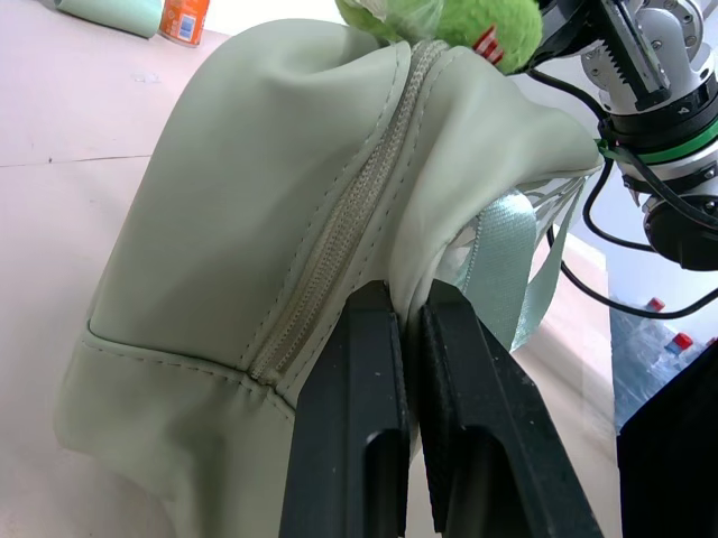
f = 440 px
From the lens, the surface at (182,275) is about 4.0in away.
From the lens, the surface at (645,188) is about 12.3in away.
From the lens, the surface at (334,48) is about 4.2in away.
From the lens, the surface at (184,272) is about 4.0in away.
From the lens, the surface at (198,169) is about 3.9in away.
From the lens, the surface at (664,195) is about 11.3in away.
